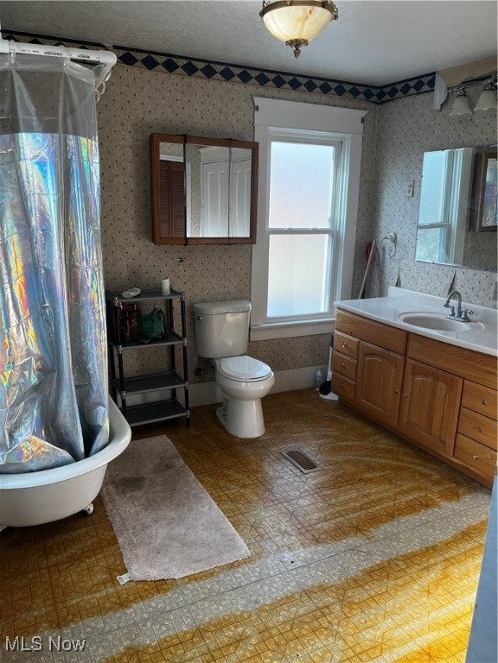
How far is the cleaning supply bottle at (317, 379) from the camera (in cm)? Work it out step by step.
Opposite edges: (318, 368), (318, 390)
True size ≈ 19.1 cm
Apparent size = 390 − 368 = 22 px
Focal length ≈ 500 px
Distance = focal length × true size / apparent size = 500 × 19.1 / 22 = 434.1 cm
